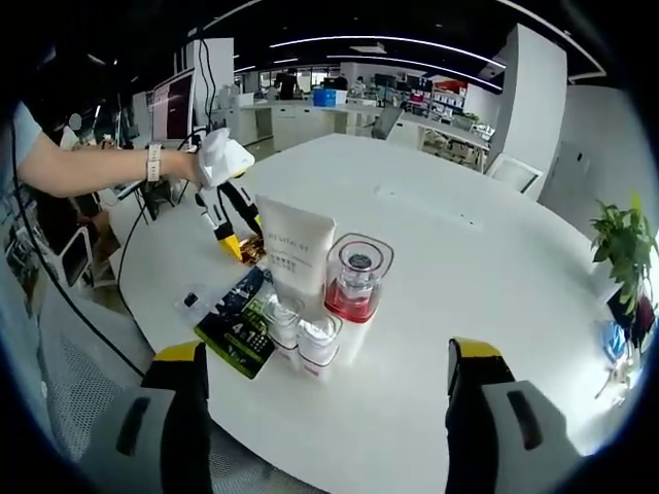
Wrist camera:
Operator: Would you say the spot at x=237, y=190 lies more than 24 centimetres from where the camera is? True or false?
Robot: true
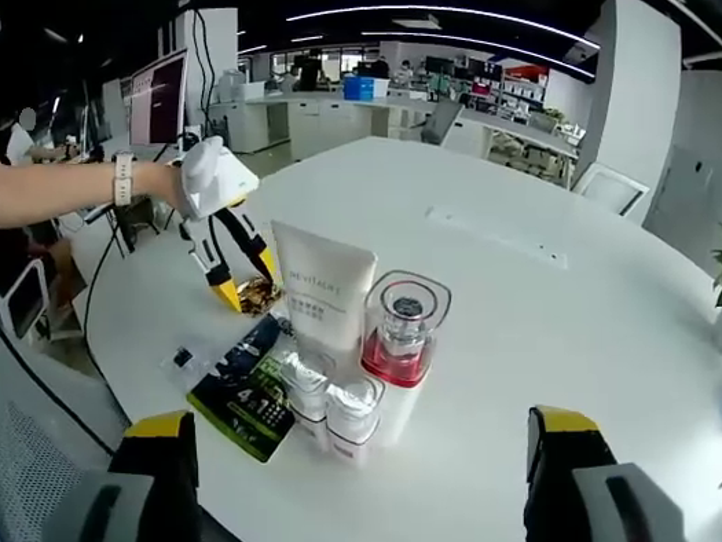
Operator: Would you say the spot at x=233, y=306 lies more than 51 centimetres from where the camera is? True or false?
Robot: false
